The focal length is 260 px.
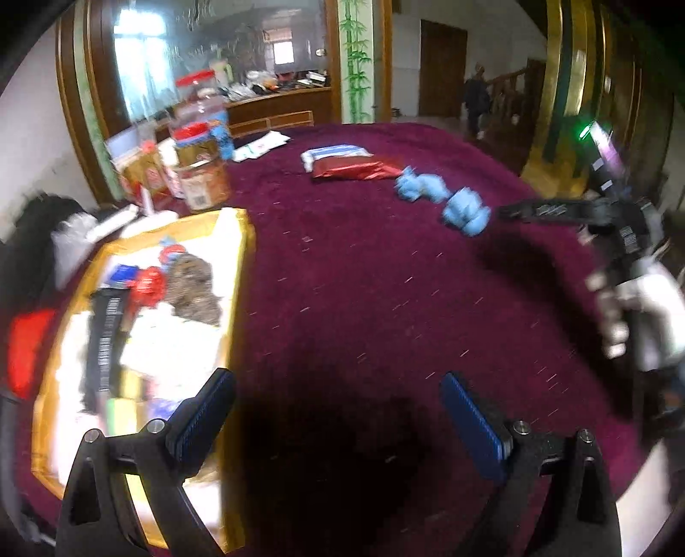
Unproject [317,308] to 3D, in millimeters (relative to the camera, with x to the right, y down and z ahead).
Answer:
(-19, 11, 233)

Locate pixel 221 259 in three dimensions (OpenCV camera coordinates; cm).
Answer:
(-11.7, -3.6, 24.3)

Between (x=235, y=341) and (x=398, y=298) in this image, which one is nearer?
(x=235, y=341)

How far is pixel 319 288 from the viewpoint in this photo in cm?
24.8

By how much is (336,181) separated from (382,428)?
0.361m

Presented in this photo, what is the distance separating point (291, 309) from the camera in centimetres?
23.2

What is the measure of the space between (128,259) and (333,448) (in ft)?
1.096

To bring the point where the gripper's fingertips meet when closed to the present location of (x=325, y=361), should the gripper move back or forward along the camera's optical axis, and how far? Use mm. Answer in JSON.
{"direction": "forward", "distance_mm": 68}

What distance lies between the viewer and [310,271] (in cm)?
26.3

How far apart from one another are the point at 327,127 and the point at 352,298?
0.599 meters

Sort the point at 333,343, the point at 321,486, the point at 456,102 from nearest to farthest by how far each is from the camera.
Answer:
1. the point at 321,486
2. the point at 333,343
3. the point at 456,102

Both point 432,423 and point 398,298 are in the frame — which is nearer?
point 432,423

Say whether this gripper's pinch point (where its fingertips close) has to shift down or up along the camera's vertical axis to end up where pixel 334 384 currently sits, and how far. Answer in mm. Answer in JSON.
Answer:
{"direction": "down", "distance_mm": 30}

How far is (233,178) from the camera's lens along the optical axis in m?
0.432

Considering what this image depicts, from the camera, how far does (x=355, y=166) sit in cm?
38.9

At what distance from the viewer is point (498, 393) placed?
17.1cm

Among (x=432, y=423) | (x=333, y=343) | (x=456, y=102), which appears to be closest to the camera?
(x=432, y=423)

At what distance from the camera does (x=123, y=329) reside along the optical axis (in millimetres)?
179

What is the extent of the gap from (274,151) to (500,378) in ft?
1.915

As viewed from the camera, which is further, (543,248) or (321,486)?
(543,248)

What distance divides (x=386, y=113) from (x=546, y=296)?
1.269 meters

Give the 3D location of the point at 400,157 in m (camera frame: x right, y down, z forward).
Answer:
(0.127, -0.279, 0.472)

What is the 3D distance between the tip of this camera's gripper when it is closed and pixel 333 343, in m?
0.079

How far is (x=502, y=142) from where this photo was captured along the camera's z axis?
7.481 feet

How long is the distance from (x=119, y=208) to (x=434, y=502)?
0.691 meters

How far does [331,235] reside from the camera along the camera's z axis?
11.91 inches

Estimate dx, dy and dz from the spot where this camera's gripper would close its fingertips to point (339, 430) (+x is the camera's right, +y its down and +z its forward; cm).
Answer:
(0.1, 5.7, 3.3)
